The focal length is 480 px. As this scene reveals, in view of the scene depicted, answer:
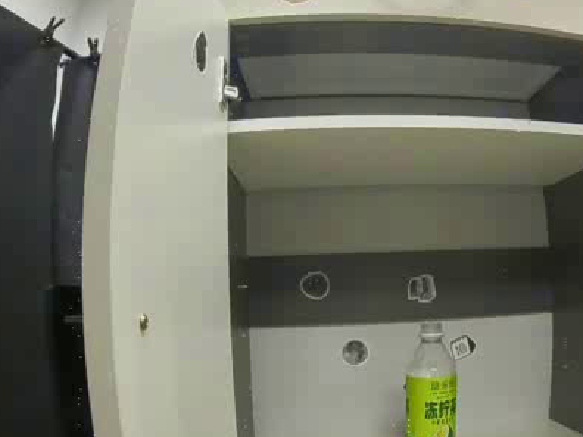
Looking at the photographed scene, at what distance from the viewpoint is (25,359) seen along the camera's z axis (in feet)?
2.674

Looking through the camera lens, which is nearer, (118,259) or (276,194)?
(118,259)

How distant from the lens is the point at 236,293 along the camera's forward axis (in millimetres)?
554

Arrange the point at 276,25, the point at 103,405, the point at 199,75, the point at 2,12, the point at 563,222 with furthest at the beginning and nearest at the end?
the point at 2,12 > the point at 563,222 > the point at 276,25 > the point at 199,75 > the point at 103,405

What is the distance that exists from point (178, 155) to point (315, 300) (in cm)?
43.3

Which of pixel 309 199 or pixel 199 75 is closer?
pixel 199 75

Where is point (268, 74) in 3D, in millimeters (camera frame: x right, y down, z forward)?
(-31, -227, 621)

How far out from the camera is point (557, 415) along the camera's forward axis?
0.594m

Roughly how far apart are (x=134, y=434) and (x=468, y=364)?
59.6 cm

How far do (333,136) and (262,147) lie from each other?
0.269 ft

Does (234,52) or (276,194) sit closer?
(234,52)

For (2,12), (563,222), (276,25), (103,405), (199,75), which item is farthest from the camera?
(2,12)

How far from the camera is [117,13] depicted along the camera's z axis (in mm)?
207

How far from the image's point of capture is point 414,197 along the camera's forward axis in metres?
0.696

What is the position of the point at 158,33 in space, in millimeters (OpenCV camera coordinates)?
(-75, -124, 246)

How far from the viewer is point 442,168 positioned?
0.603 metres

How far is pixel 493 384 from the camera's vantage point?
637 mm

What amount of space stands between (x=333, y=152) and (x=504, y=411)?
0.520 metres

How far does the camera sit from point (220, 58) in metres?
0.430

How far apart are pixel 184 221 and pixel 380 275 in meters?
0.436

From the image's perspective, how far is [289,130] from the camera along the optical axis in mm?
461

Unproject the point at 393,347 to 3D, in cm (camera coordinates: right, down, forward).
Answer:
(15.1, 21.2, 65.1)

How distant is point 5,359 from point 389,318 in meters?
0.729
